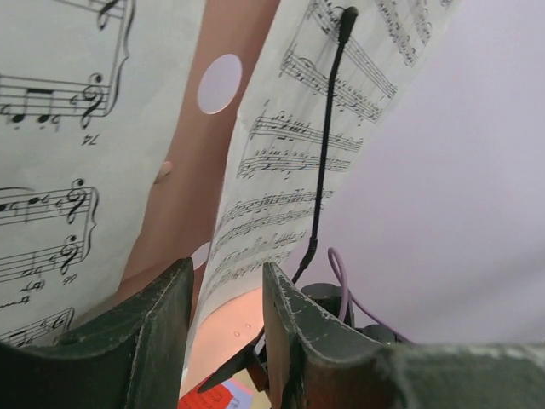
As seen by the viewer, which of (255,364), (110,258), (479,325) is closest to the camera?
(110,258)

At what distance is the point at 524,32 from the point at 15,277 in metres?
0.725

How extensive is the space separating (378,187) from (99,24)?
72.0cm

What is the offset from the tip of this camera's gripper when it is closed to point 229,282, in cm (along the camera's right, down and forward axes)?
(-0.9, 2.4, 8.2)

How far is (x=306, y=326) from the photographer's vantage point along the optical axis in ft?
0.266

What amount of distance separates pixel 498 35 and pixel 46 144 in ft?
2.318

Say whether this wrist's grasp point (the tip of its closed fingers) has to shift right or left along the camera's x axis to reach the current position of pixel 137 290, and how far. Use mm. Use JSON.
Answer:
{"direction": "left", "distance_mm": 31}

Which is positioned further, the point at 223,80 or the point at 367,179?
the point at 367,179

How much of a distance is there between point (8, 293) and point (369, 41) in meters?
0.180

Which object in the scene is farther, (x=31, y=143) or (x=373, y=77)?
(x=373, y=77)

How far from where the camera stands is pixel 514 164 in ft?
2.088

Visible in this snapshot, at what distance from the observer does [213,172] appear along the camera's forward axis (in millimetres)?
137

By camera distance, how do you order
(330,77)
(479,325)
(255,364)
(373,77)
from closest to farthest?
(330,77) < (373,77) < (255,364) < (479,325)

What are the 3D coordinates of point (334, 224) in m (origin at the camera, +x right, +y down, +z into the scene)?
(0.131, 0.043, 0.800)

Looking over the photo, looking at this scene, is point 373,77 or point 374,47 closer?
point 374,47

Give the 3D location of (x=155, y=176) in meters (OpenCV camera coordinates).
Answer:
(-0.033, -0.008, 0.102)

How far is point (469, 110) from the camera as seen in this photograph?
64.5 cm

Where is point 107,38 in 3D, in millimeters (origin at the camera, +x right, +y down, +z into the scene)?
(-32, -32, 69)

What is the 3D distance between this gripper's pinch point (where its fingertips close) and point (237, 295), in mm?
120

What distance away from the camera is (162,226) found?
12.4 cm

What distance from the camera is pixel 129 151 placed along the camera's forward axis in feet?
0.293

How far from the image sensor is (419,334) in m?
0.783

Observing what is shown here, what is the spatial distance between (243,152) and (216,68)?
0.045 metres

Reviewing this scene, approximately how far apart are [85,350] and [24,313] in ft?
0.143

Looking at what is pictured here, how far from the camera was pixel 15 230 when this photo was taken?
75 millimetres

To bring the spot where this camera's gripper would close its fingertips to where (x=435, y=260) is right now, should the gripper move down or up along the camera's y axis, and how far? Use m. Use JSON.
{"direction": "down", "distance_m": 0.083}

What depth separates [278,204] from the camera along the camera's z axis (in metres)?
0.216
